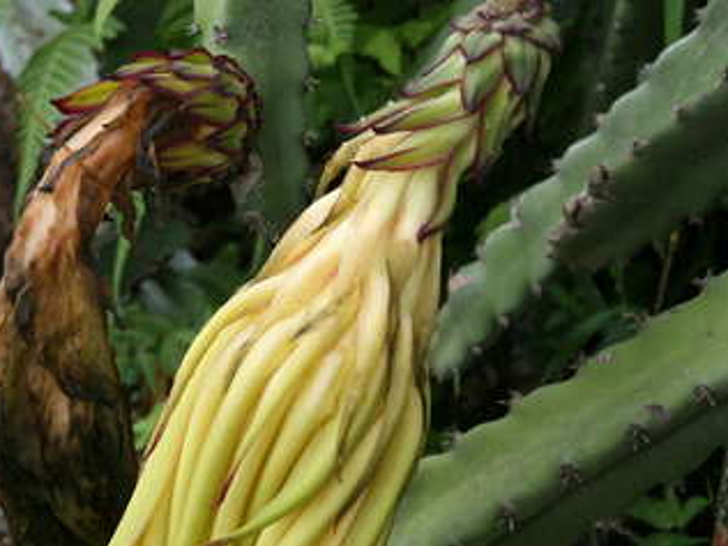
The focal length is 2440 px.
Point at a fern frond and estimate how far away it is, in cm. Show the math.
Position in the image: (44, 88)
Edges: (14, 208), (81, 24)
Apparent size = √((81 − 14)² + (208 − 24)²) = 196 px
Real size ≈ 7.6 cm
Distance from the camera = focal length × real size / apparent size = 2440 × 7.6 / 196 = 94.6 cm
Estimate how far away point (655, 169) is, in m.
0.804
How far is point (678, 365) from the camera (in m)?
0.764
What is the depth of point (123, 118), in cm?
68.0
